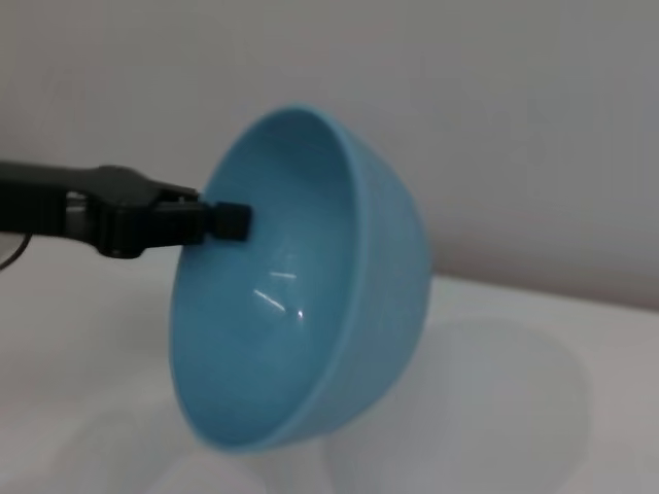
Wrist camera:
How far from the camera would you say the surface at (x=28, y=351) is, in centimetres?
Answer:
roughly 61cm
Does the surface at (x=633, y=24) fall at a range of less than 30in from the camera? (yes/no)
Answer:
yes
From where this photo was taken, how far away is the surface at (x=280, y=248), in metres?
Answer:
roughly 0.38m
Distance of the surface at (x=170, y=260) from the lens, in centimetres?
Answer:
roughly 67cm
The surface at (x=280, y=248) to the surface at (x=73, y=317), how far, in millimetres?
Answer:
roughly 348mm
